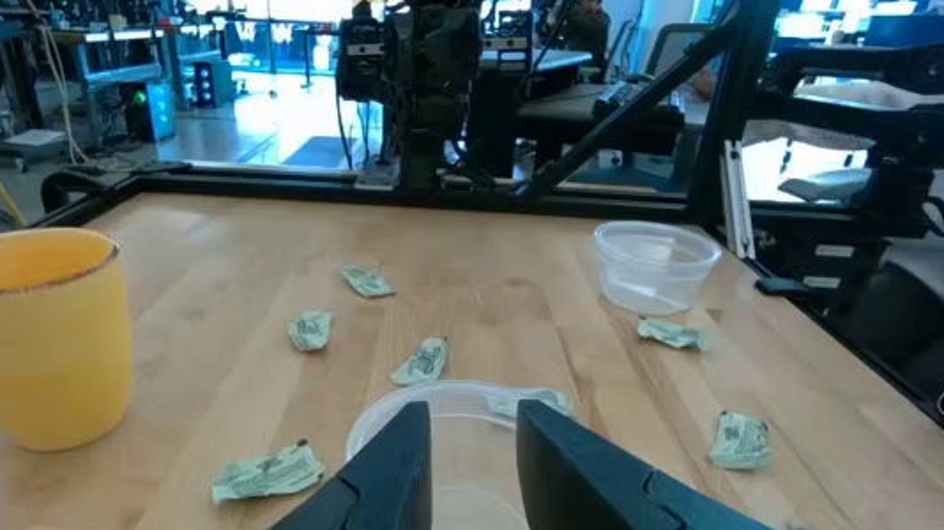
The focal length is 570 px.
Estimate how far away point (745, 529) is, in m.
0.06
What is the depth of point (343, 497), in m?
0.07
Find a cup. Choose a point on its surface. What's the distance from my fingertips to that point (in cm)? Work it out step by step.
Where the fingertips would meet: pixel (469, 418), depth ≈ 11.0 cm
Cup: pixel (13, 301), depth ≈ 25.4 cm
Forward = object depth - fingertip depth = 25.4 - 11.0 = 14.4 cm
Right of the fingertips ≈ -19.1 cm
Down from the fingertips ≈ -2.7 cm
Total distance = sqrt(forward^2 + right^2 + down^2) = sqrt(14.4^2 + (-19.1)^2 + (-2.7)^2) = 24.1 cm
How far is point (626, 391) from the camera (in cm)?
38.5
